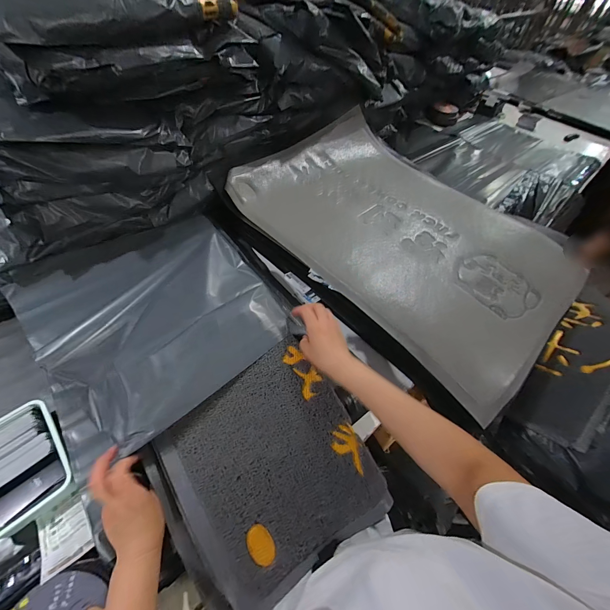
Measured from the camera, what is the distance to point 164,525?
372 mm

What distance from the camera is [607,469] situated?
742 millimetres

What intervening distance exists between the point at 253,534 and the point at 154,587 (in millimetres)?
123

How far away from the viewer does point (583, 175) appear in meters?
1.168

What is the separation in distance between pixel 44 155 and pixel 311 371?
612mm

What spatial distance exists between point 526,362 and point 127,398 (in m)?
0.735

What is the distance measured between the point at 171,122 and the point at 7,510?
0.764m

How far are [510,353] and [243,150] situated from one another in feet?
2.690

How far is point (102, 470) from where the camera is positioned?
0.352 metres

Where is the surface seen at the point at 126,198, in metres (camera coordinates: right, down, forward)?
(-0.401, -0.238, 0.627)

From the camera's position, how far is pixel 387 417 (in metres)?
0.393

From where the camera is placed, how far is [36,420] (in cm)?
46.1

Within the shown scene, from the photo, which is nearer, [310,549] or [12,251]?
[310,549]

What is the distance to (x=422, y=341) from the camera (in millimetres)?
566

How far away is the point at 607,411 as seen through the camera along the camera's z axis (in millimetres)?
796

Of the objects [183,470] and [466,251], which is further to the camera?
[466,251]

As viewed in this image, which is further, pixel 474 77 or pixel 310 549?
pixel 474 77

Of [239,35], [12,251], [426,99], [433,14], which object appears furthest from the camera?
[426,99]

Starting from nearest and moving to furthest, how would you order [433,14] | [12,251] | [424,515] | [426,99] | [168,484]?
1. [168,484]
2. [12,251]
3. [424,515]
4. [433,14]
5. [426,99]

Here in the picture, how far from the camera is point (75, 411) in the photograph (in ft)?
1.503

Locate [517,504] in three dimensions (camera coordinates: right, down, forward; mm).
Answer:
(185, 174, 243)

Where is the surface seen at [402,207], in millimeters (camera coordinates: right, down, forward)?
(275, -275, 790)

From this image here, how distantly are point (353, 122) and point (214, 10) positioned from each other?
1.599 feet
